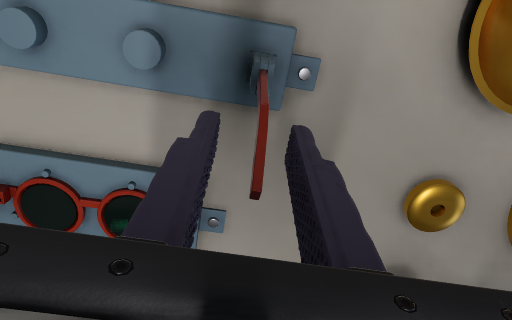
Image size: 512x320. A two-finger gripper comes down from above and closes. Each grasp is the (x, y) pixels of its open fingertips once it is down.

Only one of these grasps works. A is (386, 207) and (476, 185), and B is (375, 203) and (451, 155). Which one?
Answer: A

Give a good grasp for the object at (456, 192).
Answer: [[396, 226], [468, 178]]

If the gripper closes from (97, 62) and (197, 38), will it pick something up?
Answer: Yes

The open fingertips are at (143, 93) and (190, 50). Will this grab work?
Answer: No

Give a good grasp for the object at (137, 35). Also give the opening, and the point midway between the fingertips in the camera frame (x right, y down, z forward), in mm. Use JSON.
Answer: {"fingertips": [[130, 13], [161, 82]], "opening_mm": 48, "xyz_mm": [-75, -76, 242]}

